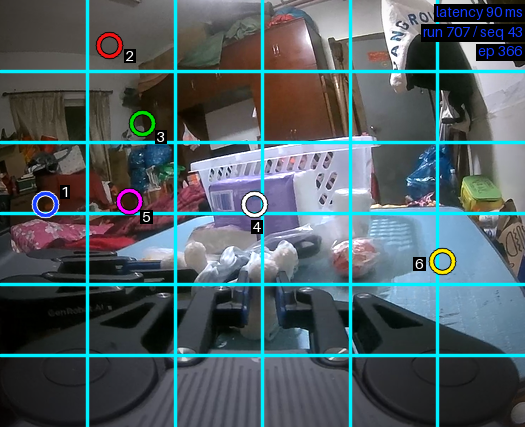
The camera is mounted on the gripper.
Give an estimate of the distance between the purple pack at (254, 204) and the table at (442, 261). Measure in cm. about 21 cm
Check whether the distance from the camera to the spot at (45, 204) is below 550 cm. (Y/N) Y
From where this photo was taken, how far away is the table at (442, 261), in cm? about 22 cm
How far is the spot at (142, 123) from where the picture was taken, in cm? about 369 cm
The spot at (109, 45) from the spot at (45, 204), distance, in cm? about 257 cm
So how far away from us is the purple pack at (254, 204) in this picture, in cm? about 29 cm
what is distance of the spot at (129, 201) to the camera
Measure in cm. about 343 cm
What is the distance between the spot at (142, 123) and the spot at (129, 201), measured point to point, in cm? about 127 cm
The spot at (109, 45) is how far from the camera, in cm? about 297 cm
